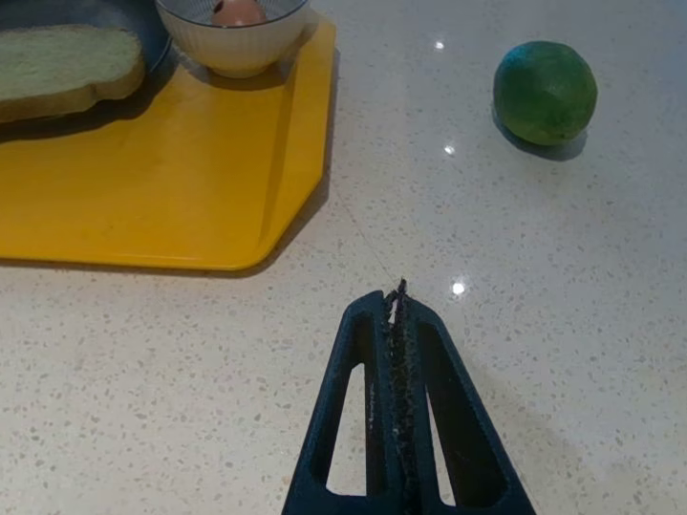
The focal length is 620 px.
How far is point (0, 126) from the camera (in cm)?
45.0
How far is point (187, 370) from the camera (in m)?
0.35
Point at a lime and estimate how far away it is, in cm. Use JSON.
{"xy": [545, 89], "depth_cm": 40.7}
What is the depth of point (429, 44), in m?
0.50
